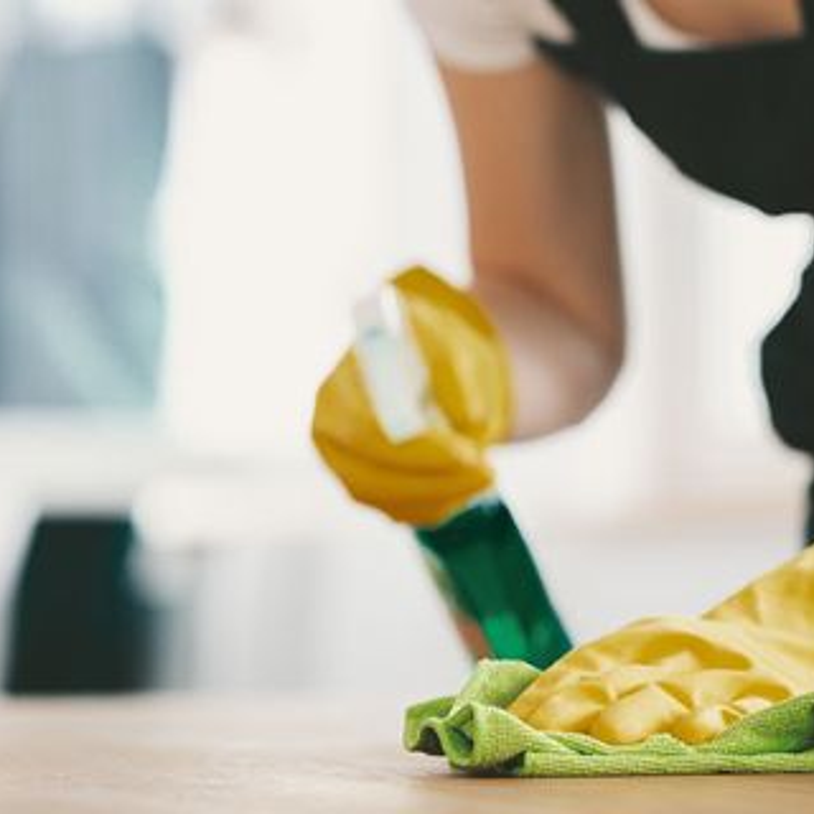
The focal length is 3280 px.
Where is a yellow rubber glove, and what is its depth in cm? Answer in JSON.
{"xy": [456, 395], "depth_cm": 199.9}
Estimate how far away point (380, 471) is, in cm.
197.6
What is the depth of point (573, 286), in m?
2.272
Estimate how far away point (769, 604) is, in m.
1.707
